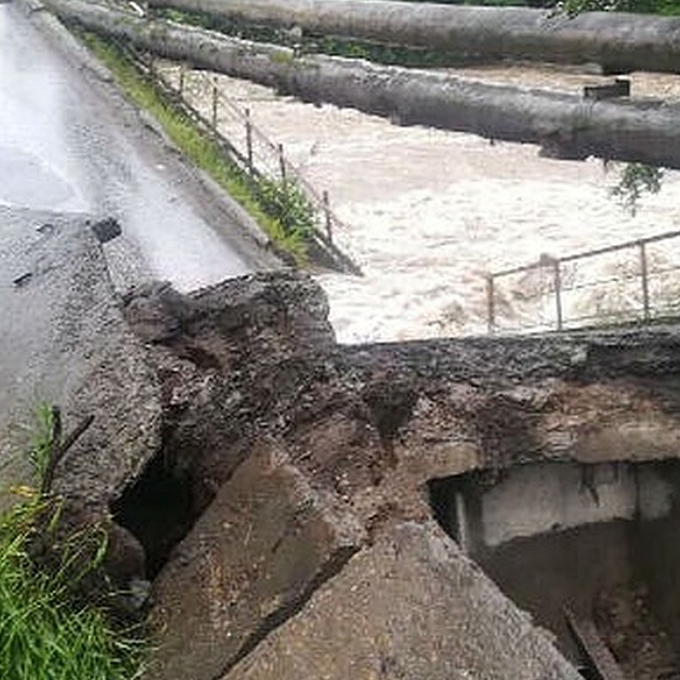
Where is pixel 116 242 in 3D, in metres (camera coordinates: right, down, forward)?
(-1.64, -0.71, 9.26)

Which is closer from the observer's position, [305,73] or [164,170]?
[305,73]

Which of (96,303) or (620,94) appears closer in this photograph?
(96,303)

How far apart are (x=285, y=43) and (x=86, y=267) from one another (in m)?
6.79

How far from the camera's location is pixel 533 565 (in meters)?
4.58

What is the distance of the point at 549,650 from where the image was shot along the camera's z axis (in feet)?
8.78

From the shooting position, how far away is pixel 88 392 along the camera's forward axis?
3464 millimetres

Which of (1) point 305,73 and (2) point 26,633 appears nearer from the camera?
(2) point 26,633

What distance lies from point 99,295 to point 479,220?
11986 millimetres

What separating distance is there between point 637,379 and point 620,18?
3.47 metres

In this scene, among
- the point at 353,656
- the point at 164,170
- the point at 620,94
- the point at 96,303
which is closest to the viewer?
the point at 353,656

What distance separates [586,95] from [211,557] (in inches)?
177

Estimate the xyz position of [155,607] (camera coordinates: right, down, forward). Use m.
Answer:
(-0.47, 0.68, 3.21)

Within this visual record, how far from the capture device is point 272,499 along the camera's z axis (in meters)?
3.24

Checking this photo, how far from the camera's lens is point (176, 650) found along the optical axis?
305 cm

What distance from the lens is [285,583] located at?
303 cm

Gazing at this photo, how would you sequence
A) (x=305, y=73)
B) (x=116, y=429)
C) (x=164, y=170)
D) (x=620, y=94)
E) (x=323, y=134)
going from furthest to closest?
(x=323, y=134) → (x=164, y=170) → (x=305, y=73) → (x=620, y=94) → (x=116, y=429)

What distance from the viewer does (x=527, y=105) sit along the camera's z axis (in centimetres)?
715

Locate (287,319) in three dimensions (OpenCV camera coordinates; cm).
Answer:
(-16, -6, 391)

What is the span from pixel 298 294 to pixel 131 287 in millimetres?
831

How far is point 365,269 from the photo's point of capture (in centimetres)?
1372

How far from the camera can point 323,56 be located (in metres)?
9.64

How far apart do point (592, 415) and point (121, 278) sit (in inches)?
159
